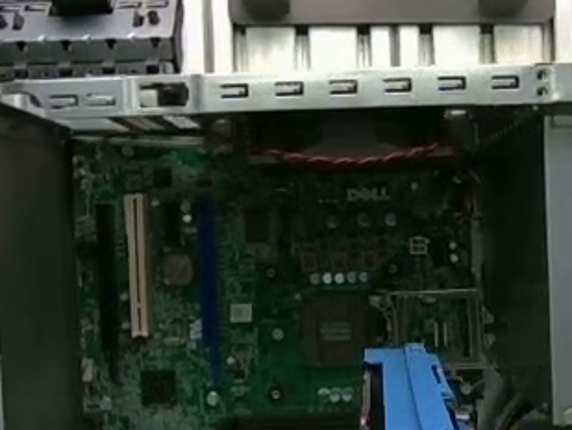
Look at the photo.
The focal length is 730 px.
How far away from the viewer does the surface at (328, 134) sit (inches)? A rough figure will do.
Roughly 12 inches.
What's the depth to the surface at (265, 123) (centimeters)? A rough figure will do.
Roughly 31 centimeters.
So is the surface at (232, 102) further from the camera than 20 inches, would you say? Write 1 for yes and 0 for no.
0
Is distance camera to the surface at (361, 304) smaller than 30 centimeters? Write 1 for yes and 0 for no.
0
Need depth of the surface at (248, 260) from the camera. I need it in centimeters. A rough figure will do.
Roughly 45 centimeters.
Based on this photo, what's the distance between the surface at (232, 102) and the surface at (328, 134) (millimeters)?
Roughly 42 millimeters.
